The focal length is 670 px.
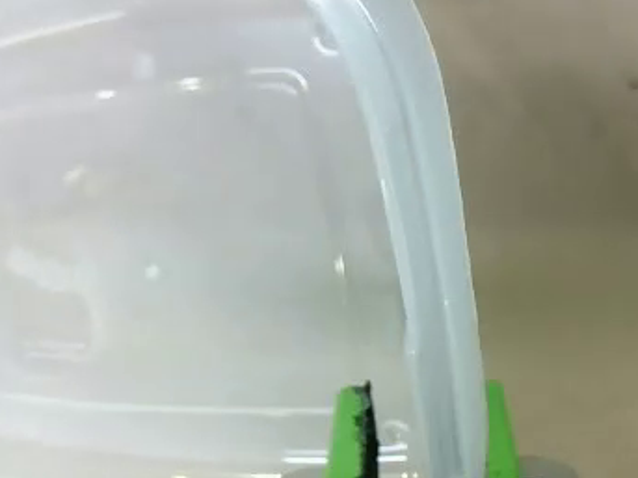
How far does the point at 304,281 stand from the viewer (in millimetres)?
194

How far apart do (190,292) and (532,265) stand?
0.102m

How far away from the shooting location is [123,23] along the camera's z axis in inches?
6.85

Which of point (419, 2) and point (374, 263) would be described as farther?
point (374, 263)

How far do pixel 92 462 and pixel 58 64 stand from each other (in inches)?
6.09

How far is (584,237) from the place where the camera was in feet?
0.568

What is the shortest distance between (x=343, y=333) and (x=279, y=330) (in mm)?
19

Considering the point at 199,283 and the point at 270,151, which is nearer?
the point at 270,151

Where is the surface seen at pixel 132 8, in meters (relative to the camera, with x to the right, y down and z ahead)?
(-0.051, -0.062, 0.172)

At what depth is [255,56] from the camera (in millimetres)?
170

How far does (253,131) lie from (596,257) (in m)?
0.099

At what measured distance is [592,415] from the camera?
0.648ft

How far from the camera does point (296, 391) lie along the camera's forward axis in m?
0.209

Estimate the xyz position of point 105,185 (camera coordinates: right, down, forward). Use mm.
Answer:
(-65, -16, 197)

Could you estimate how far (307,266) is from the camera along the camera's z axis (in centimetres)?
19.2

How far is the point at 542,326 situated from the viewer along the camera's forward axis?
188 millimetres

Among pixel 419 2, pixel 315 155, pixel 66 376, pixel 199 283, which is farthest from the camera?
pixel 66 376

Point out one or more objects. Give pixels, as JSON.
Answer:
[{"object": "wall", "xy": [406, 54]}]
